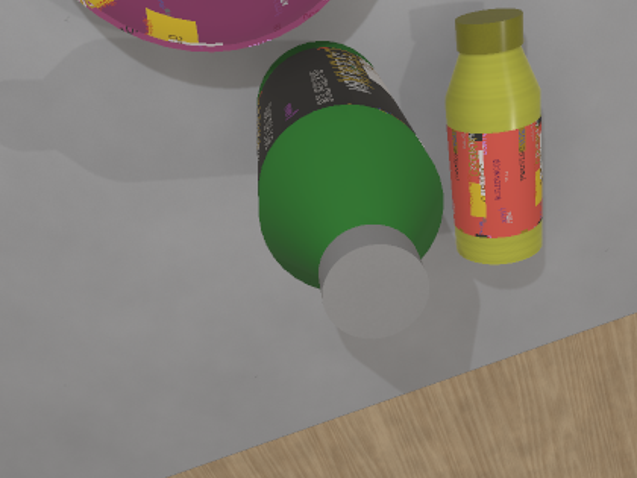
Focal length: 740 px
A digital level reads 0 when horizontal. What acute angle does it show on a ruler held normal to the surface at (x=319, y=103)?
0°
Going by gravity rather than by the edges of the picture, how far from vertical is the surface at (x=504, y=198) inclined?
84°
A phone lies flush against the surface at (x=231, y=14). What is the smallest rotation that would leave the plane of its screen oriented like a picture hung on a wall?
31°
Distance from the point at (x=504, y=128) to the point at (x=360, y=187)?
139 millimetres
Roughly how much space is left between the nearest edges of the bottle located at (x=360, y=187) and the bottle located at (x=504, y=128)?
26 millimetres
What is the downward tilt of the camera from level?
64°
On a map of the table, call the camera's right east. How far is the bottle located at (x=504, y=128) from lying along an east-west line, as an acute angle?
81°
